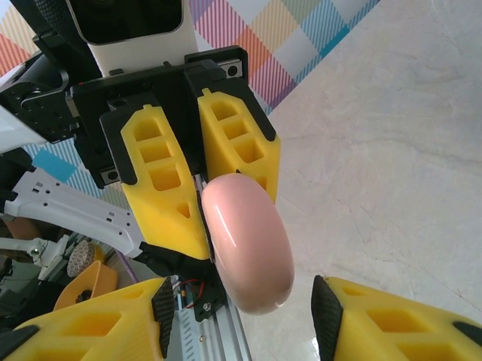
[INFO] lateral and vertical gripper move to the case (mm; use signs: + is right and up): +2, +19
[INFO] the case depth (mm): 86
